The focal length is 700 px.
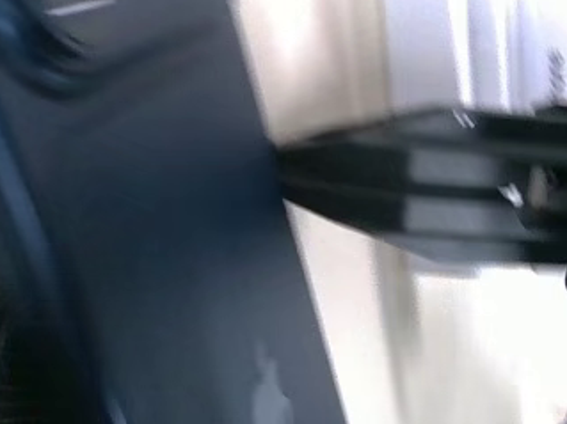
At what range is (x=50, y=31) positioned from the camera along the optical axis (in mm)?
73

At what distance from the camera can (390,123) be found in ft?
0.479

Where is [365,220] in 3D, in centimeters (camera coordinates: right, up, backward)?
(1.7, -0.2, -14.8)

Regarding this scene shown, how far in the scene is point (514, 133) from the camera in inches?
5.74

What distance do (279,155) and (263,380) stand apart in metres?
0.048

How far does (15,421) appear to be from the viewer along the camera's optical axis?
0.070 m

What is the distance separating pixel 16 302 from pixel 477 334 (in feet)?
0.793

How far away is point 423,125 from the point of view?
0.479 feet

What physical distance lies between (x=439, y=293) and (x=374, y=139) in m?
0.120

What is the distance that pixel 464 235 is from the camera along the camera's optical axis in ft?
0.485

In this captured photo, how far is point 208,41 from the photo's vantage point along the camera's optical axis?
11.0cm

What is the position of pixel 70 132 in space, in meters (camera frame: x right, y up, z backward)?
(-0.023, 0.009, -0.077)

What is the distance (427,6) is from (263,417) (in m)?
0.157

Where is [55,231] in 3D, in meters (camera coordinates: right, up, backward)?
(-0.024, -0.002, -0.074)

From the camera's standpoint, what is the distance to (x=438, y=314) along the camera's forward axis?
0.817ft

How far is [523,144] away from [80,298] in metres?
0.102

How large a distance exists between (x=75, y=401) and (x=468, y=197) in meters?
0.096

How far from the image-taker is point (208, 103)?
11.0 cm

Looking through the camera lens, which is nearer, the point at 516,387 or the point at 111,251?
the point at 111,251
